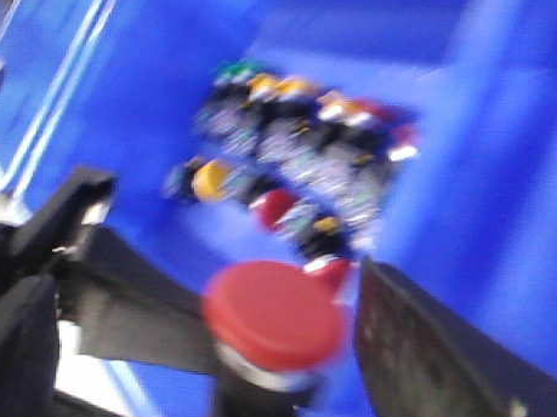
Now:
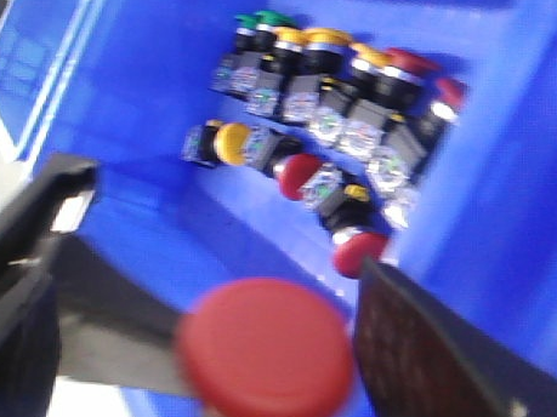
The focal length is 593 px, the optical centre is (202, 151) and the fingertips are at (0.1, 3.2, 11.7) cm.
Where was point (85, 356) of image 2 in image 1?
[114, 331]
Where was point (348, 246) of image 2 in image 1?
[324, 271]
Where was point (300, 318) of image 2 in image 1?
[299, 289]
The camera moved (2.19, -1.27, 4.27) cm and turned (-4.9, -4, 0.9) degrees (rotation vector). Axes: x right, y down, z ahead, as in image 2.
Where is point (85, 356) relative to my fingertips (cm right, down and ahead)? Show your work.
Same point in image 1: (114, 331)
Lens distortion: small
Corrected for the turn = (114, 331) rotated by (4.9, 4, -0.9) degrees = (160, 277)
Disparity in y = 277 - 356 = -79 px
Pixels from centre = 277 - 151 = 126 px
Depth = (focal length * move down - pixels from centre * move ahead) / disparity = (593 * (-1.27) - 126 * 4.27) / (-79) = (-753.11 - 538.02) / (-79) = -1291.13 / (-79) = 16.3 cm
Right of the camera = (x - centre x) * depth / focal length = (85 - 202) * 16.3 / 593 = -3.2 cm
Down from the camera = (y - centre y) * depth / focal length = (356 - 151) * 16.3 / 593 = 5.6 cm
Offset = (right, down, depth) - fingertips = (-3.2, 5.6, 16.3) - (0.1, 3.2, 11.7) = (-3.3, 2.4, 4.6) cm
If I closed now, would that point be between the fingertips? no
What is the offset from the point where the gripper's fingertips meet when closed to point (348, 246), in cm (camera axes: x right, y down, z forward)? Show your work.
Same point in image 1: (324, 271)
Lens distortion: small
Corrected for the turn = (324, 271) rotated by (4.9, 4, -0.9) degrees = (367, 218)
Disparity in y = 218 - 246 = -28 px
Pixels from centre = 218 - 151 = 67 px
Depth = (focal length * move down - pixels from centre * move ahead) / disparity = (593 * (-1.27) - 67 * 4.27) / (-28) = (-753.11 - 286.09) / (-28) = -1039.2 / (-28) = 37.1 cm
Right of the camera = (x - centre x) * depth / focal length = (348 - 202) * 37.1 / 593 = 9.1 cm
Down from the camera = (y - centre y) * depth / focal length = (246 - 151) * 37.1 / 593 = 5.9 cm
Offset = (right, down, depth) - fingertips = (9.1, 5.9, 37.1) - (0.1, 3.2, 11.7) = (9.0, 2.7, 25.4) cm
If I closed now, would that point be between the fingertips? no
